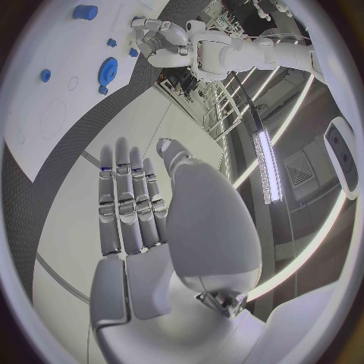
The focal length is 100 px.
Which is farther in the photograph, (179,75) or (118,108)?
(179,75)

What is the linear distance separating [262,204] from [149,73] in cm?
234.7

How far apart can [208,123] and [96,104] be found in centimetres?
277.6

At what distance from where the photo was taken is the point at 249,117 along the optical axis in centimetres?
214.5

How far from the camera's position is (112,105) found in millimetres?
292

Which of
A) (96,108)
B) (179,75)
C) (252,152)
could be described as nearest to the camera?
(96,108)

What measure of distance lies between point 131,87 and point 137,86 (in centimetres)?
6.7

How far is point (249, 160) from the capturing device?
6.614 feet

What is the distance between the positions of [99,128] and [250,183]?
2.540 meters

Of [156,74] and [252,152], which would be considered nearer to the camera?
[156,74]

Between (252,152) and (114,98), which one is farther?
(252,152)

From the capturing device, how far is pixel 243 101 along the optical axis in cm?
233.3

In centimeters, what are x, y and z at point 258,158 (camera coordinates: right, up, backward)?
(49.1, 11.7, -50.8)

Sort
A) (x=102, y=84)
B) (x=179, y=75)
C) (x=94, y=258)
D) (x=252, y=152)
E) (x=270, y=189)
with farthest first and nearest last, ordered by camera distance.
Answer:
(x=252, y=152), (x=179, y=75), (x=94, y=258), (x=270, y=189), (x=102, y=84)

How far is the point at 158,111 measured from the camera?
3.485 feet

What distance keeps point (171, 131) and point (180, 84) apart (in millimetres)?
900

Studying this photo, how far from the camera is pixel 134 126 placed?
934 millimetres

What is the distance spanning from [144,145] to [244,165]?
7.138 feet

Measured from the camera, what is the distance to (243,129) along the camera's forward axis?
89.50 inches

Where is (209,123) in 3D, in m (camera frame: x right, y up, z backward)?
(0.839, 1.251, -2.530)

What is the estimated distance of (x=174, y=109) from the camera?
1081 millimetres

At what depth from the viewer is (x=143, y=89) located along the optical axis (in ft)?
1.566

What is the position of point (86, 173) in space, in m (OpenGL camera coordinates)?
(-0.783, 0.059, -0.659)
